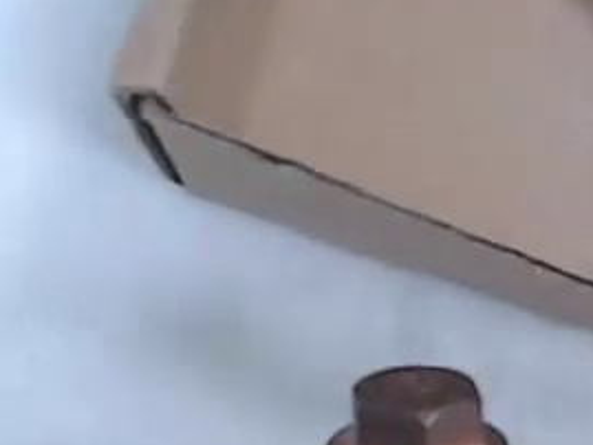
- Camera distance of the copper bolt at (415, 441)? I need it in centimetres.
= 10.8
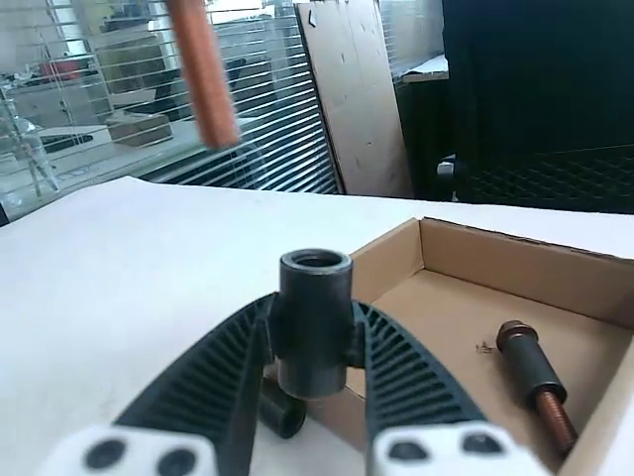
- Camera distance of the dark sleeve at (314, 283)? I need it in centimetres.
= 10.7
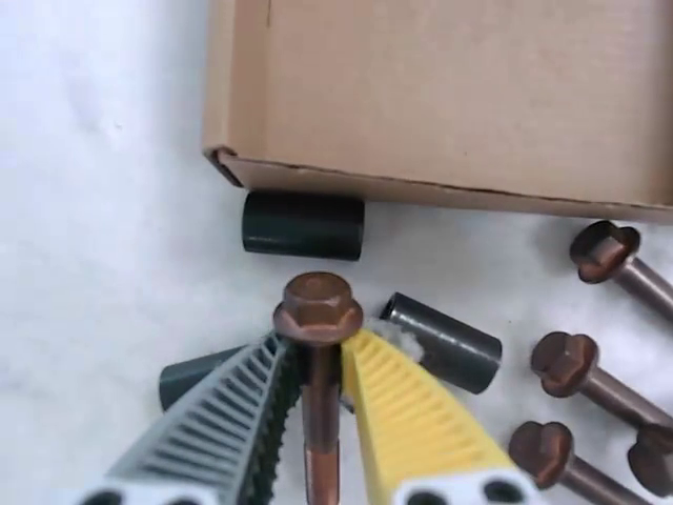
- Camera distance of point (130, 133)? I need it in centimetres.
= 15.5
